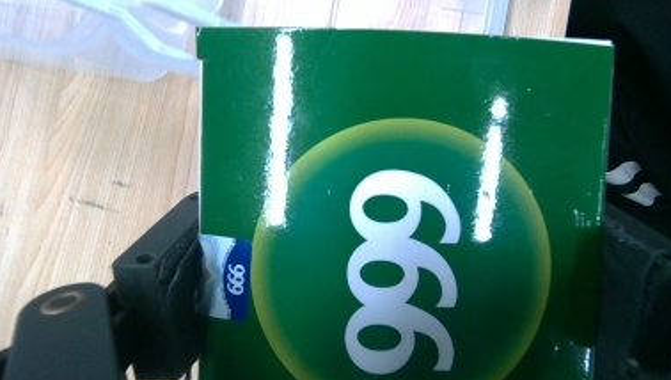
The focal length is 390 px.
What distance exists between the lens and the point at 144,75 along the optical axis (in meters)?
0.27

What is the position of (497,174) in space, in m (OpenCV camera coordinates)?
(0.030, -0.003, 0.070)

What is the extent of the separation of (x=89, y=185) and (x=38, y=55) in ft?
0.37

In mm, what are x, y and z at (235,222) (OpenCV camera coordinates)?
(-19, 6, 74)

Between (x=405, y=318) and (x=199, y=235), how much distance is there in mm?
43

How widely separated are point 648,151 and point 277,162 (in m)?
0.37

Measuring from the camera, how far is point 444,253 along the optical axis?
0.07m

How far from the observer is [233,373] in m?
0.08

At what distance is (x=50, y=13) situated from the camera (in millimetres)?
306

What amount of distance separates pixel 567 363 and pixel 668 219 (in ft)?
1.31

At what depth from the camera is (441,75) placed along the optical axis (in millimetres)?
69

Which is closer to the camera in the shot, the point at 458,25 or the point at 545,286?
the point at 545,286

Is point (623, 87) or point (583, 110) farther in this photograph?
point (623, 87)

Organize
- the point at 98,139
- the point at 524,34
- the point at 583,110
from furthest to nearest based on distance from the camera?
1. the point at 98,139
2. the point at 524,34
3. the point at 583,110

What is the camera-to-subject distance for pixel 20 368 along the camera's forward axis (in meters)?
0.05

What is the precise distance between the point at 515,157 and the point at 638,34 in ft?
0.97

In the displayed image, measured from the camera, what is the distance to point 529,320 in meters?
0.07

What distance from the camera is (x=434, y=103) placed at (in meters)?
0.07

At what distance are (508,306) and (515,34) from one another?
25.4 centimetres

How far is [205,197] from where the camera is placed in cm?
7.5

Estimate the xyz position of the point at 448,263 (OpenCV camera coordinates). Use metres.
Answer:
(0.021, 0.014, 0.071)

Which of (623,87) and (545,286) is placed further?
(623,87)

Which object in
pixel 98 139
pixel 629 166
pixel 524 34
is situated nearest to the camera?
pixel 524 34
